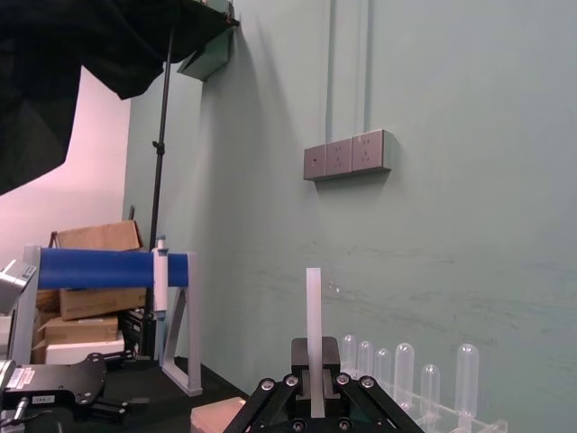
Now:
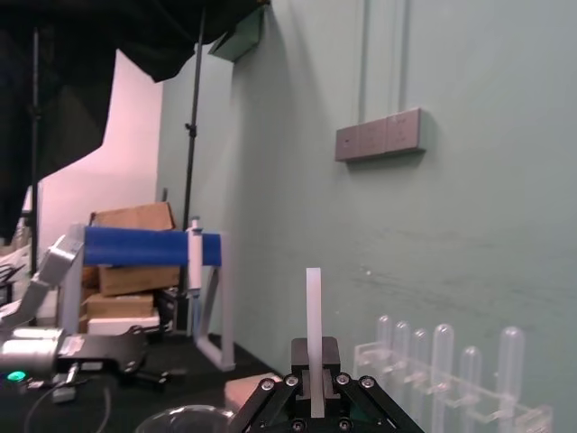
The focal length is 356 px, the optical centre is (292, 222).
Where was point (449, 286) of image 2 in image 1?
[415, 302]
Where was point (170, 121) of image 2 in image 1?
[138, 138]
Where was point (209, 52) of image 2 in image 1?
[178, 71]
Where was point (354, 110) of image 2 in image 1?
[321, 130]
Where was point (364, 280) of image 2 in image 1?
[333, 298]
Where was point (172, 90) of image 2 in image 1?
[140, 107]
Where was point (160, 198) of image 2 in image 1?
[127, 215]
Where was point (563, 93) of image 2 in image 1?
[511, 118]
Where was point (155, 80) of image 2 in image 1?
[121, 97]
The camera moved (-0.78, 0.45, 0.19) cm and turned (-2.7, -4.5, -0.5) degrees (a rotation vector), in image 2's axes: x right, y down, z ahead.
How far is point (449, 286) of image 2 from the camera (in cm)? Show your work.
Match in image 1: (415, 302)
Lens distortion: small
With the camera's turn undone = (415, 302) rotated by (2.7, 4.5, 0.5) degrees = (445, 288)
Parallax in x = 445 - 449 = -4 px, too small to triangulate
Depth by eye: about 72.6 cm
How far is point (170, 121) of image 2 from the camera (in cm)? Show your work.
Match in image 1: (138, 138)
Lens distortion: small
With the camera's turn undone = (138, 138) rotated by (2.7, 4.5, 0.5) degrees = (169, 122)
Parallax in x = 169 - 170 = -1 px, too small to triangulate
Depth by eye: about 242.6 cm
